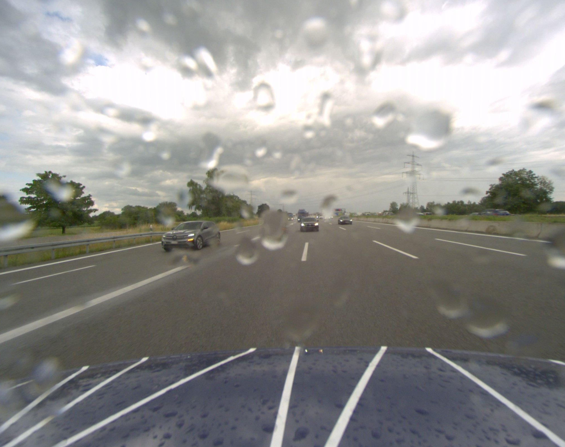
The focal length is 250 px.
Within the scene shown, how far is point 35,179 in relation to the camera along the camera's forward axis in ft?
129

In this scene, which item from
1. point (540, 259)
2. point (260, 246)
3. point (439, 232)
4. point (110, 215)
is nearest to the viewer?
point (540, 259)

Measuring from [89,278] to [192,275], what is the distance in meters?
3.16

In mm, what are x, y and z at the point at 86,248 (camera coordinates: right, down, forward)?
(-10605, 1363, 14638)

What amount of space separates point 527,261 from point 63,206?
51.6 metres

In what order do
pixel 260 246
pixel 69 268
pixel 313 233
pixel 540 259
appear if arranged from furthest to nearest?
pixel 313 233 → pixel 260 246 → pixel 69 268 → pixel 540 259

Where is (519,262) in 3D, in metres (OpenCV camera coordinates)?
(7.40, 1.20, 7.44)

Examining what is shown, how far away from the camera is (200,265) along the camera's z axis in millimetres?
9564

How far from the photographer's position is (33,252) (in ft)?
38.2

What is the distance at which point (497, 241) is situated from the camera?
12105 mm

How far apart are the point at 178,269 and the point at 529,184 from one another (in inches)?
3470

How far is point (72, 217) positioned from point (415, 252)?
4840 centimetres

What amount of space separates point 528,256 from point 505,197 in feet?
258

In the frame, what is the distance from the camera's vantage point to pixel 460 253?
30.9ft

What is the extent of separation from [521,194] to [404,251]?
78161 millimetres

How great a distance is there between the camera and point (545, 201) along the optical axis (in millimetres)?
64057

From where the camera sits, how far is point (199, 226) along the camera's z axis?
1463cm

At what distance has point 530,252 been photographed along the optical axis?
29.3 feet

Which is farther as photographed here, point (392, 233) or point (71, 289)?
point (392, 233)

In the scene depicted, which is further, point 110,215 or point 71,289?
point 110,215

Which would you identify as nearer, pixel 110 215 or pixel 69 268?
pixel 69 268

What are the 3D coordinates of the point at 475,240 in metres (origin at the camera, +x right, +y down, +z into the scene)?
(10.48, 0.92, 13.06)

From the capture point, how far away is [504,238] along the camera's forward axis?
13.4 meters
